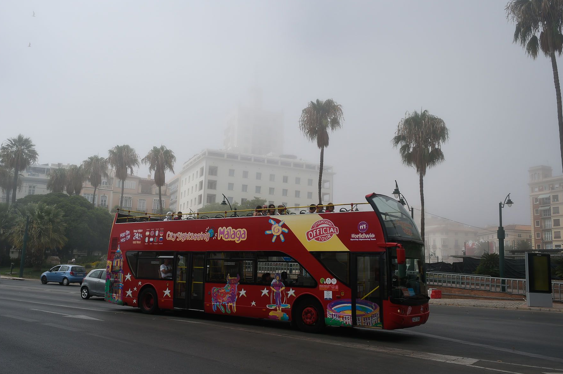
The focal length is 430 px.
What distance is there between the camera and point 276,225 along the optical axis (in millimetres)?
12514

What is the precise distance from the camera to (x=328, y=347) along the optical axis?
9467 millimetres

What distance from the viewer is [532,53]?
2597cm

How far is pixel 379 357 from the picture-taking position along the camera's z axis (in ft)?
28.4

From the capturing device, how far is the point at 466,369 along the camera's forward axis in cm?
781

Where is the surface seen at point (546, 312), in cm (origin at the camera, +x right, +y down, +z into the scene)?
(1243, 592, 2044)

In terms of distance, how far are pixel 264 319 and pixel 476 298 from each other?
17.8 metres

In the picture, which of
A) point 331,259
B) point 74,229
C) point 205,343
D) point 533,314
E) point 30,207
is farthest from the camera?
point 74,229

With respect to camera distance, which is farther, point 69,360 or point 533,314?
point 533,314

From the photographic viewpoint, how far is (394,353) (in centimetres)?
909

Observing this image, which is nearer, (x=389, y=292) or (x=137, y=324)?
(x=389, y=292)

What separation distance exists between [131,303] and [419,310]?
10284mm

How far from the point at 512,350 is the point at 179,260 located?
9.93 m

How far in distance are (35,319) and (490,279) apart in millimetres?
26003

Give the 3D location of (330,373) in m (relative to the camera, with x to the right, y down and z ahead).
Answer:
(0.81, 3.12, 7.17)

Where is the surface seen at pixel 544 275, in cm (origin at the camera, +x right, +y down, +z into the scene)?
(1334, 451, 2208)

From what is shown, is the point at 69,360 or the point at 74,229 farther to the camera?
the point at 74,229

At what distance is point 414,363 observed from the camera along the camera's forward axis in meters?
8.18

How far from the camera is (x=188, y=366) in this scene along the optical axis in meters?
7.39

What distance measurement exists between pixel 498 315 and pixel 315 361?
1365cm

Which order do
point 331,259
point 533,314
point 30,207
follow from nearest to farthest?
point 331,259
point 533,314
point 30,207

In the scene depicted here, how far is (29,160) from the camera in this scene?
2367 inches

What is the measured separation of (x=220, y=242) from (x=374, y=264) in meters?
5.17
